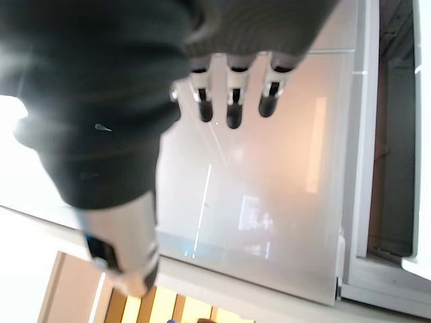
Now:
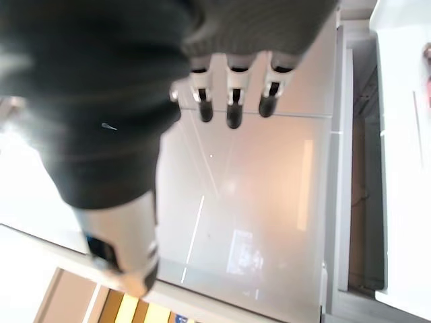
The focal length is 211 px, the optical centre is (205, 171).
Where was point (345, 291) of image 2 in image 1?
[364, 257]
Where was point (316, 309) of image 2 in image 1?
[332, 281]
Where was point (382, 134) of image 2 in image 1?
[417, 70]
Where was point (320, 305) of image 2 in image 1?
[337, 277]
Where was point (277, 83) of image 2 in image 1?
on the gripper
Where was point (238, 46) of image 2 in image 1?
on the gripper
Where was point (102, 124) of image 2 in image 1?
on the gripper
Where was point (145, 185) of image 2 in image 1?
on the gripper
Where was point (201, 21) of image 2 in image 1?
on the gripper
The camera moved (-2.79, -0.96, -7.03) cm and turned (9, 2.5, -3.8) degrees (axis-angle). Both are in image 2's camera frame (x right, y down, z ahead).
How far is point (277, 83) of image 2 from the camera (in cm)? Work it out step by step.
In image 1: it moves with the camera, so can't triangulate
Depth ≈ 14.7 cm
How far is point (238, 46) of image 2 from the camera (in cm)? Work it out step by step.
In image 1: it moves with the camera, so can't triangulate
Depth ≈ 7.6 cm
